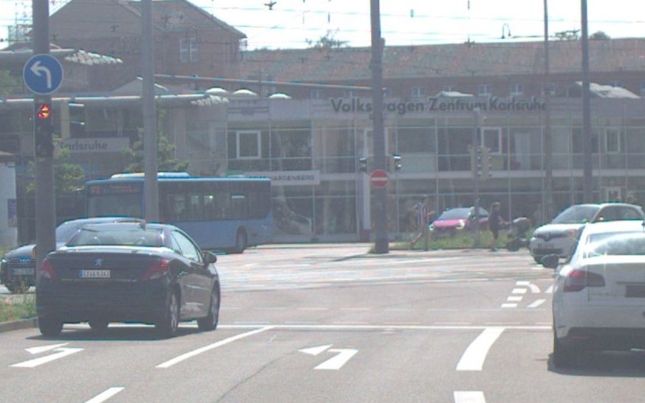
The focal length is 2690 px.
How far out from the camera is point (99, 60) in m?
39.8

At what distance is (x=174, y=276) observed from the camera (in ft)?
106

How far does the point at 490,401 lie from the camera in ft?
71.6

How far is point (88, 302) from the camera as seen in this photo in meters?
32.3

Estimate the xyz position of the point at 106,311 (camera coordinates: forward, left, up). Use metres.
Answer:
(32.27, 2.60, -1.31)

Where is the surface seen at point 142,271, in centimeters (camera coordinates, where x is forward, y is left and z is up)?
(3201, 215, -83)

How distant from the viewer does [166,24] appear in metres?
47.1

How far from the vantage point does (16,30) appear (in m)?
39.6

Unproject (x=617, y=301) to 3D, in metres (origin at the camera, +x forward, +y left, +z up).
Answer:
(26.13, -2.84, -0.95)

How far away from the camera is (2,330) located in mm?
32284

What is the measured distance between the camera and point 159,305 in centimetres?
3227

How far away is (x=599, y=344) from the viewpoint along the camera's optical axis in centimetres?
2641
